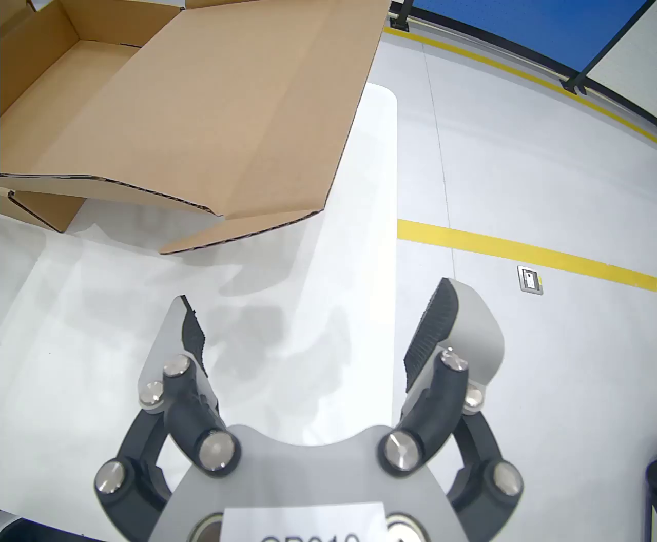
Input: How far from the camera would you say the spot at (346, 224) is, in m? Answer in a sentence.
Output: The spot at (346, 224) is at a depth of 0.28 m.
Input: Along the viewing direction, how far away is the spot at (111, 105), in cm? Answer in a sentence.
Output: Looking through the camera, the spot at (111, 105) is about 21 cm away.
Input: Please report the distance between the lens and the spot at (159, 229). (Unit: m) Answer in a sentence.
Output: From the lens, the spot at (159, 229) is about 0.25 m away.
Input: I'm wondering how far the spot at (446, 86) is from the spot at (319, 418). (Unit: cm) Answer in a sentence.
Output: In the real scene, the spot at (319, 418) and the spot at (446, 86) are separated by 170 cm, point to point.
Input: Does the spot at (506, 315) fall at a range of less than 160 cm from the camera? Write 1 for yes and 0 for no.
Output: 1
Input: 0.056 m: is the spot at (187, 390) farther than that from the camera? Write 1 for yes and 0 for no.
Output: 1
